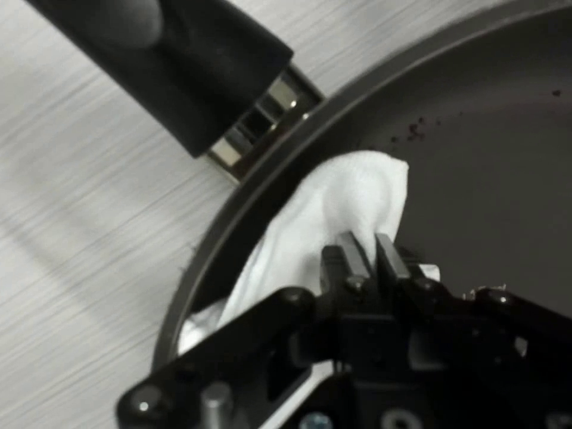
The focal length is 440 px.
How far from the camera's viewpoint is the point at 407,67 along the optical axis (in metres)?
0.154

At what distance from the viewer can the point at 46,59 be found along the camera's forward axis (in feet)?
0.532

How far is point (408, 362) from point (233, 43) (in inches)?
3.31

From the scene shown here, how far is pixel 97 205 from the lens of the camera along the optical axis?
0.184 m

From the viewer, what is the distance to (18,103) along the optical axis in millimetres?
166

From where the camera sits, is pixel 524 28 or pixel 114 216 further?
pixel 114 216

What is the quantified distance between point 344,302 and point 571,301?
0.561 ft

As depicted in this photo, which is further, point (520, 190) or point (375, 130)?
point (520, 190)

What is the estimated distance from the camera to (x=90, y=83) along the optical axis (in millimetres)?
167

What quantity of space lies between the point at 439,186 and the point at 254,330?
12.4cm

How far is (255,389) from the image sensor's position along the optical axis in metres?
0.103

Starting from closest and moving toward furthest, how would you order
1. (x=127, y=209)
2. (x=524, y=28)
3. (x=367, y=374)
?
(x=367, y=374), (x=524, y=28), (x=127, y=209)

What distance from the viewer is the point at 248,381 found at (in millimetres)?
99

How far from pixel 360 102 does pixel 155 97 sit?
0.078m

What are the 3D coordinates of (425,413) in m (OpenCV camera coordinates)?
(0.024, 0.034, 0.075)

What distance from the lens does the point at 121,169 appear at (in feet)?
0.591

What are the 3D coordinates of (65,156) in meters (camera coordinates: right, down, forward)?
(-0.089, -0.023, 0.176)
